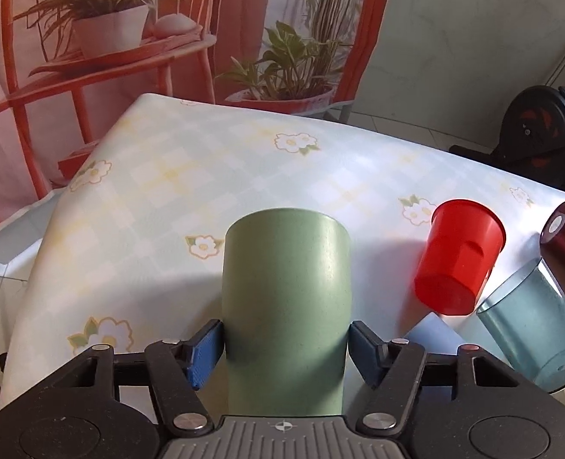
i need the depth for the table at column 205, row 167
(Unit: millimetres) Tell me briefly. Its depth is about 266 mm.
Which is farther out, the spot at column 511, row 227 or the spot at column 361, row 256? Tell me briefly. I'd go with the spot at column 511, row 227.
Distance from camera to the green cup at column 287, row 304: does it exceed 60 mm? Yep
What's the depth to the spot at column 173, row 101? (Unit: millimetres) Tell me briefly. 332 mm from the camera.
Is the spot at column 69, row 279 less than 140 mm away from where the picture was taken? Nope
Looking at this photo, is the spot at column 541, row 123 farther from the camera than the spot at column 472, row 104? Nope
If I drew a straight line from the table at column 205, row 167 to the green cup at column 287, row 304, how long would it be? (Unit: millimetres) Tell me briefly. Straight line: 178 mm.
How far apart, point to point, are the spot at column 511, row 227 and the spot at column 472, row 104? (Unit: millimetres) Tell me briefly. Roughly 1216 mm.
